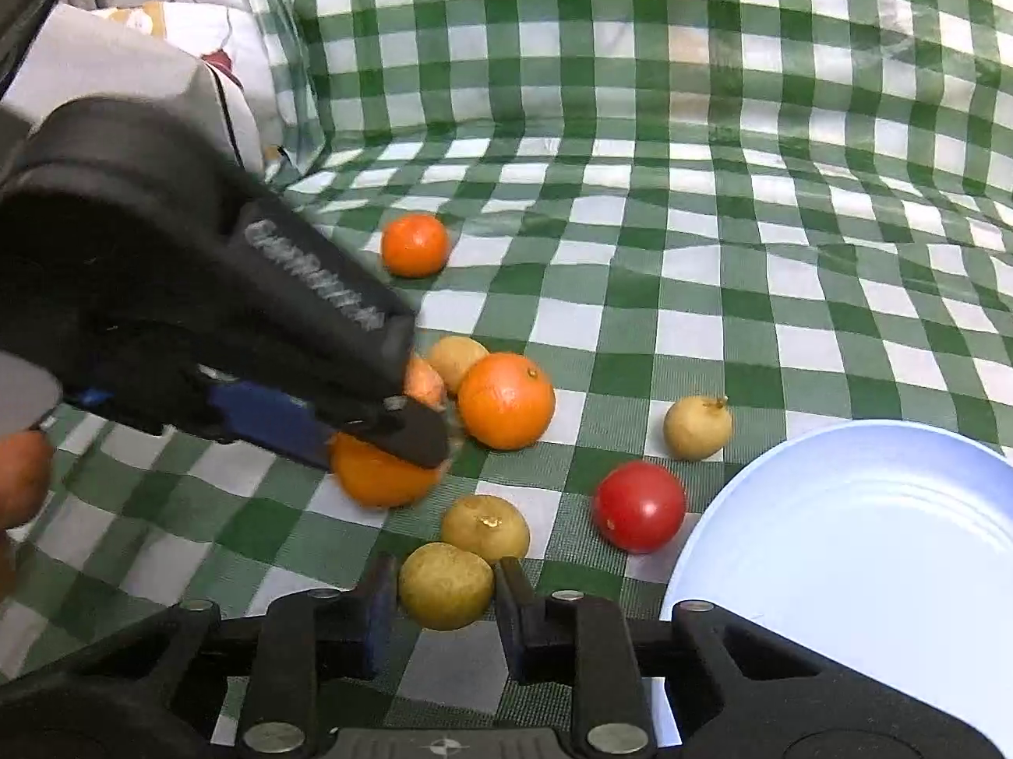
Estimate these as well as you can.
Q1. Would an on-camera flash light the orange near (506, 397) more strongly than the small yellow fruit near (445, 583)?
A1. no

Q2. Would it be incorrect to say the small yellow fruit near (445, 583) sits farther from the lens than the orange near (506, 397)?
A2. yes

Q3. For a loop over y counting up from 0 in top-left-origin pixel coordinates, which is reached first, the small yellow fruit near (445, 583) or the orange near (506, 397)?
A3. the orange

